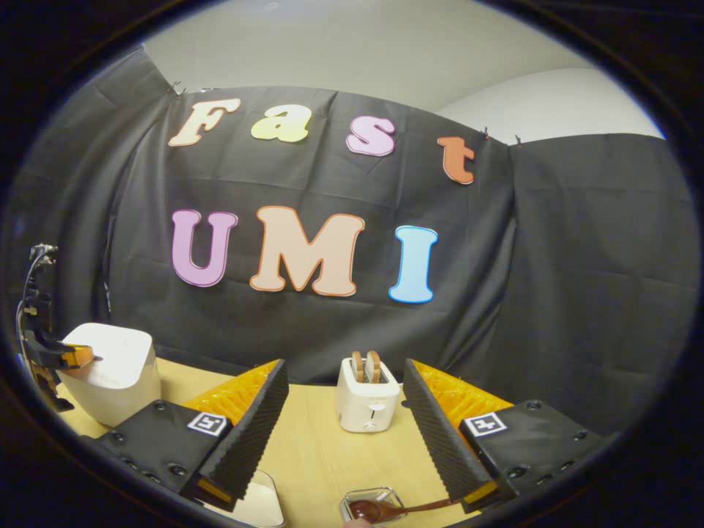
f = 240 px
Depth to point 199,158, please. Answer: Close to 68.7 cm.
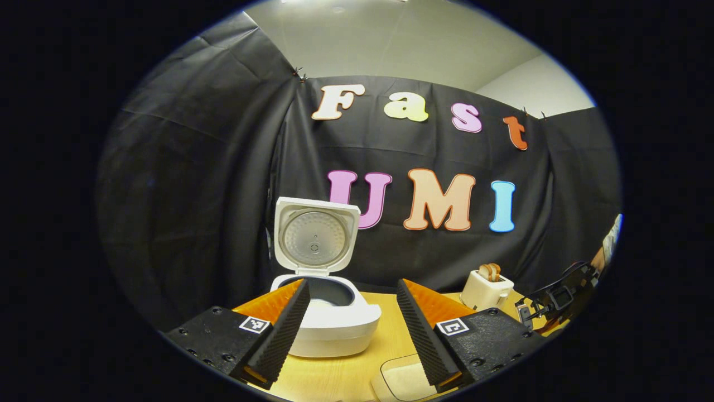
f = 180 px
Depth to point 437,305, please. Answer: Close to 9.4 cm.
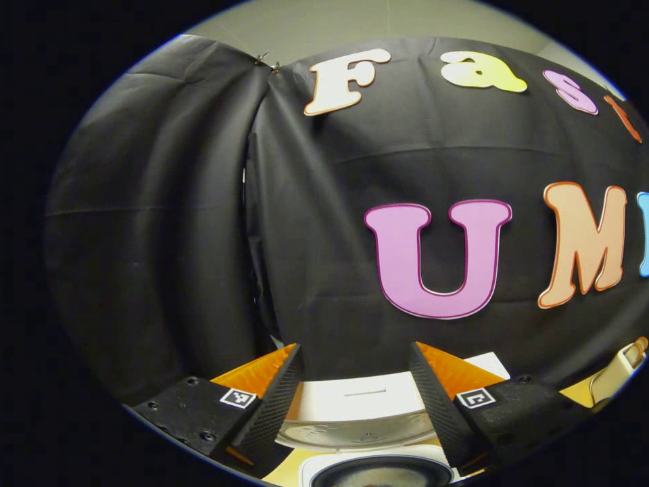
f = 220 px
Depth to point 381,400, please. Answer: Close to 9.8 cm.
